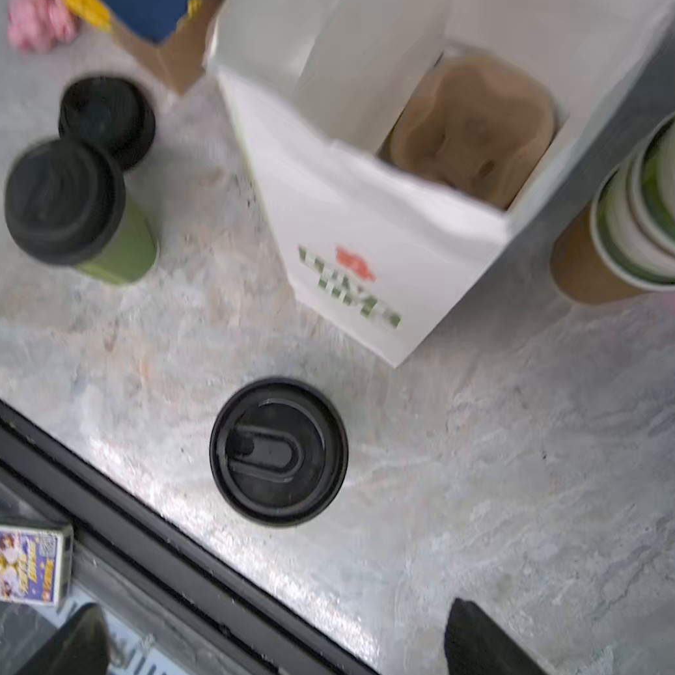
1. Compute the distance from the fingertips to the white paper bag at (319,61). In millimetres, please. Just the number.
226
2. Sideways distance, fingertips to the green cup (millimetres)? Just the number. Use signs: + is left.
+131
3. So if I just push forward from here, do I pass within 40 mm of the black lid at (276,440)? (yes/no)
no
